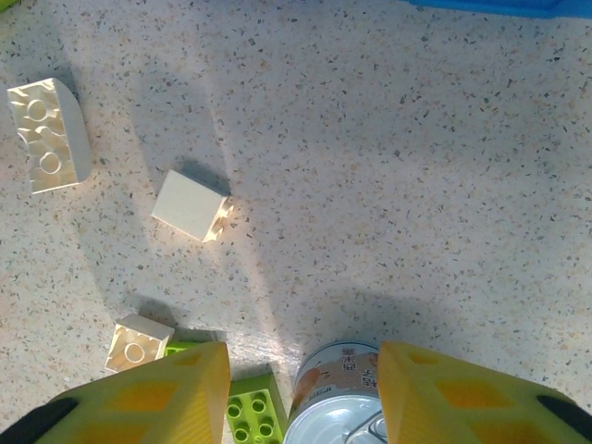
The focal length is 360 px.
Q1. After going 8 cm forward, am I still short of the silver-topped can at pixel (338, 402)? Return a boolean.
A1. False

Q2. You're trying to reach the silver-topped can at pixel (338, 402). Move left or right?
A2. Right

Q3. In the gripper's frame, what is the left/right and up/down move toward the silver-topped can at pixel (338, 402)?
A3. Right: 1.8 cm, then down: 8.1 cm

